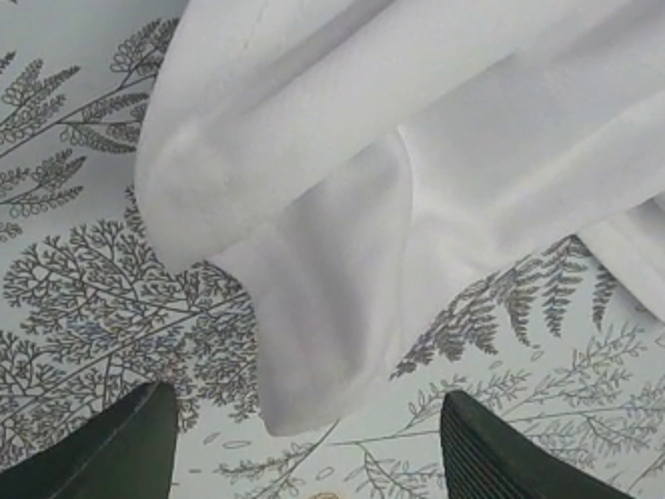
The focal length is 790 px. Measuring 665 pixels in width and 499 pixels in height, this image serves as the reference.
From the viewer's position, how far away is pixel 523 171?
0.217 m

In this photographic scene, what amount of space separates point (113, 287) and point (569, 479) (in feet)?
0.472

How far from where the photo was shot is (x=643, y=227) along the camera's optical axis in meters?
0.267

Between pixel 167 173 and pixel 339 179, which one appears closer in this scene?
pixel 167 173

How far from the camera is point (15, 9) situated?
16.9 centimetres

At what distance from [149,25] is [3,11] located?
0.031 meters

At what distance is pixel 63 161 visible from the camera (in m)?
0.188

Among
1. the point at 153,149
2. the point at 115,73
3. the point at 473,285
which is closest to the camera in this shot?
the point at 153,149

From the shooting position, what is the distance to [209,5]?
0.145m

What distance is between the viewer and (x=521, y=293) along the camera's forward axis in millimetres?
265

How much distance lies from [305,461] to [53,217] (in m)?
0.125

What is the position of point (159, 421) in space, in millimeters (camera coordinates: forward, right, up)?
(135, -30, -30)

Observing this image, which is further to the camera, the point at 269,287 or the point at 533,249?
the point at 533,249

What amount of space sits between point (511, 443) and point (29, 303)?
140 millimetres

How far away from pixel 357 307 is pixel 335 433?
0.087 metres

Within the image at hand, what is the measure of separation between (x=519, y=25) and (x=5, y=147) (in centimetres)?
11.9

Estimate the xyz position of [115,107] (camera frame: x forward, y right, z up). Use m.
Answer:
(0.187, -0.051, 0.033)

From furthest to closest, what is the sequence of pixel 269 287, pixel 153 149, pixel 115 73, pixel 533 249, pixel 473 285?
pixel 473 285 > pixel 533 249 > pixel 269 287 > pixel 115 73 > pixel 153 149

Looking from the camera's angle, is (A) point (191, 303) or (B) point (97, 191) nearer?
(B) point (97, 191)

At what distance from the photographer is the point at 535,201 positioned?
22.8 centimetres

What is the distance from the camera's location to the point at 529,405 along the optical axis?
0.970 ft

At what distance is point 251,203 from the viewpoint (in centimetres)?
16.5

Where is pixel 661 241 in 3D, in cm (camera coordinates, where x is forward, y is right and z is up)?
(27.2, 11.3, 0.2)
